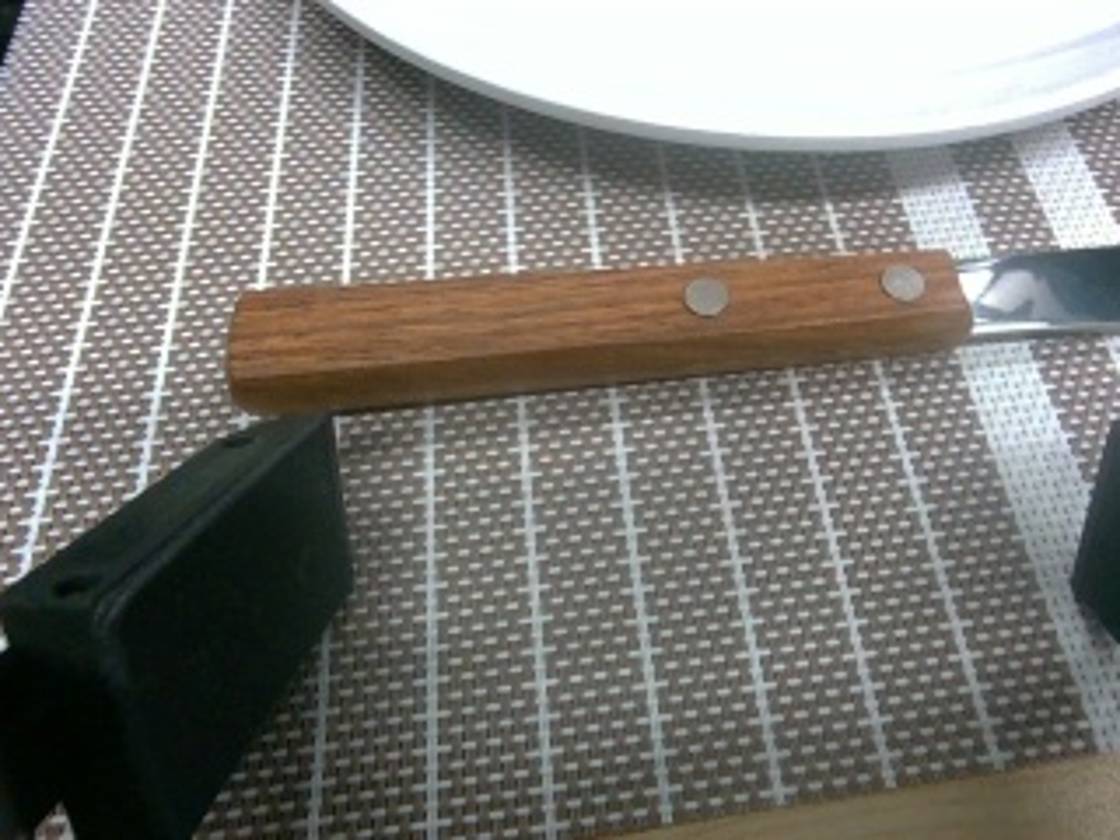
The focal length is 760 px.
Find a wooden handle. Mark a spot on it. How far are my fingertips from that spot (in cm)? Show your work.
Where the fingertips would meet: at (705, 471), depth: about 11.4 cm
Wooden handle: at (376, 344), depth: about 9.4 cm
Ahead = object depth - fingertip depth = 9.4 - 11.4 = -2.0 cm
Right of the fingertips: about -4.2 cm
Down from the fingertips: about -1.7 cm
Distance = sqrt(ahead^2 + right^2 + down^2) = sqrt((-2.0)^2 + (-4.2)^2 + (-1.7)^2) = 5.0 cm
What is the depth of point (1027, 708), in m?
0.089
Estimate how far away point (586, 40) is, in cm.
13.4
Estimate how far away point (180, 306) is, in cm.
11.1
